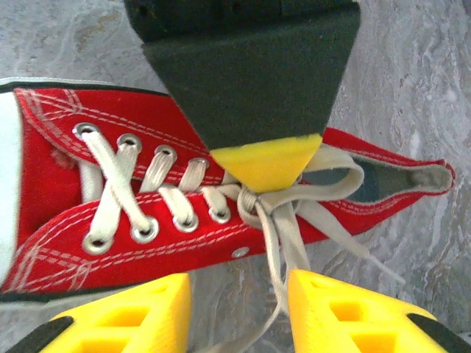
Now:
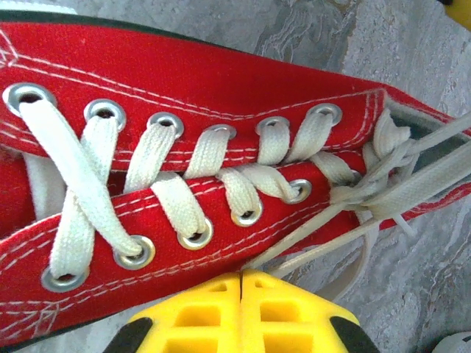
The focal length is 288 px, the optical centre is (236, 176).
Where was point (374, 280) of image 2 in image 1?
[365, 280]
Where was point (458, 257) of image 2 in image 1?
[444, 257]
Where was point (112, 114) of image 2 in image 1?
[134, 143]
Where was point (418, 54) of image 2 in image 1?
[363, 91]
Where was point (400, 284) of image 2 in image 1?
[391, 283]
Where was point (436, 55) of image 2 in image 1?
[379, 90]
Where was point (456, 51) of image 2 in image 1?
[395, 86]
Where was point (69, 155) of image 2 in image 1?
[111, 165]
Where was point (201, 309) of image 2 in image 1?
moved
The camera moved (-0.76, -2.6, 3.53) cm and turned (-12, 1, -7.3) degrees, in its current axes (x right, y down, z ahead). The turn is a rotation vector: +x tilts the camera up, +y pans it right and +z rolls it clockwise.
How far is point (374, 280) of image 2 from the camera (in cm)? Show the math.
Same point in image 1: (365, 280)
Lens distortion: small
Corrected for the turn = (365, 280) rotated by (12, -1, 7.3) degrees = (342, 229)
Disparity in y = 229 − 280 = -51 px
Pixels from centre = 229 − 176 = 53 px
Depth = (focal length × move down − pixels from centre × move ahead) / disparity = (288 × (-2.6) − 53 × 3.53) / (-51) = (-748.8 − 187.09) / (-51) = -935.89 / (-51) = 18.4 cm
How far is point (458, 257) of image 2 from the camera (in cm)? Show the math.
Same point in image 1: (444, 257)
Lens distortion: small
Corrected for the turn = (444, 257) rotated by (12, -1, 7.3) degrees = (420, 218)
Disparity in y = 218 − 257 = -39 px
Pixels from centre = 218 − 176 = 42 px
Depth = (focal length × move down − pixels from centre × move ahead) / disparity = (288 × (-2.6) − 42 × 3.53) / (-39) = (-748.8 − 148.26) / (-39) = -897.06 / (-39) = 23.0 cm
